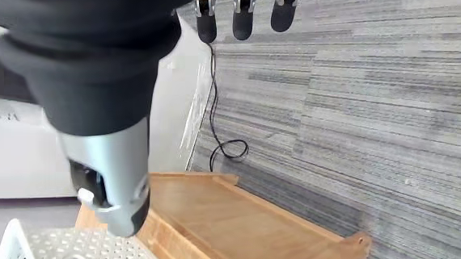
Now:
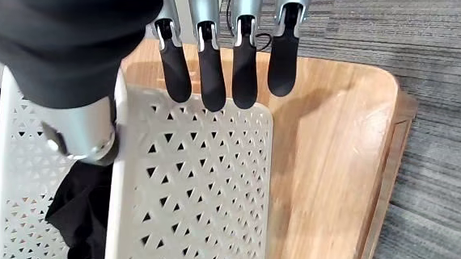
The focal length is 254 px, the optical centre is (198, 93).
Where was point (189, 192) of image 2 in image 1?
out of view
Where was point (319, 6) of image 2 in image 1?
[287, 126]
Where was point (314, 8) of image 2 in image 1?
[283, 127]
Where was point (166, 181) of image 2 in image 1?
out of view
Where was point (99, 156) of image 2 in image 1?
on the gripper
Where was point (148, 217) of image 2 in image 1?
out of view
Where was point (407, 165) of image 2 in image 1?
out of view
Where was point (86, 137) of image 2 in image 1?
on the gripper
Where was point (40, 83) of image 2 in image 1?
on the gripper
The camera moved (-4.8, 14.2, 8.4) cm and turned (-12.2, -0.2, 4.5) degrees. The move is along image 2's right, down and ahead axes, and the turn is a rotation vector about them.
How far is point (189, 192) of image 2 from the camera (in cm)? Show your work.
Match in image 1: out of view, so can't triangulate
Depth by eye ≈ 15.7 cm
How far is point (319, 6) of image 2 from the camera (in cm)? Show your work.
Match in image 1: (287, 126)
Lens distortion: small
Without the rotation = (287, 126) rotated by (12.2, 0.2, -4.5) degrees = (288, 65)
Shift in y = 65 - 6 = 59 px
Pixels from centre = 65 - 93 = -28 px
Depth = (focal length × move down - pixels from centre × move ahead) / shift = (254 × 14.2 - (-28) × 8.4) / 59 = (3606.8 - (-235.2)) / 59 = 3842 / 59 = 65.1 cm
